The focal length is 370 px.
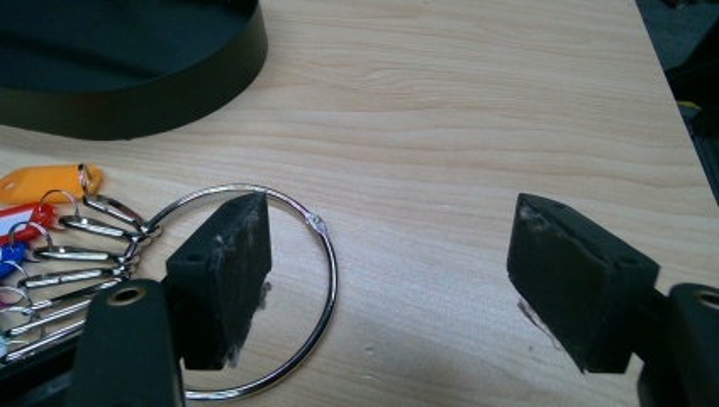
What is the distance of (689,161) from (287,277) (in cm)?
20.0

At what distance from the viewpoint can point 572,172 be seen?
17.7cm

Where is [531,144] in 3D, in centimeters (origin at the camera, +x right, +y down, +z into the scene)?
(8.8, -3.0, 18.7)

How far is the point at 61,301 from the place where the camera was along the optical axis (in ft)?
0.441

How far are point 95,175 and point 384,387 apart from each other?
0.523 feet

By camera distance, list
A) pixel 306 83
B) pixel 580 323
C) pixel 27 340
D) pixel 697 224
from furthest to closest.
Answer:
pixel 306 83, pixel 697 224, pixel 27 340, pixel 580 323

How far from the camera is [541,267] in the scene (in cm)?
8.1

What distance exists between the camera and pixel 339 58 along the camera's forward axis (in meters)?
0.230

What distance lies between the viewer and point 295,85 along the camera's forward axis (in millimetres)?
215

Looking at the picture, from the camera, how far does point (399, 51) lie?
0.234 m

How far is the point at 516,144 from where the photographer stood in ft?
0.614

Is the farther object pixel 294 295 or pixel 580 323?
pixel 294 295

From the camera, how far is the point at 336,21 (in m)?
0.256

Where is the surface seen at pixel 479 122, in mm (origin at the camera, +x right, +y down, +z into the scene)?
(64, -43, 196)

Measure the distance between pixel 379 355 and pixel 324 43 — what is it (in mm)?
195

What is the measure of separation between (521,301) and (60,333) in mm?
168

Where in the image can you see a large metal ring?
[317, 263]
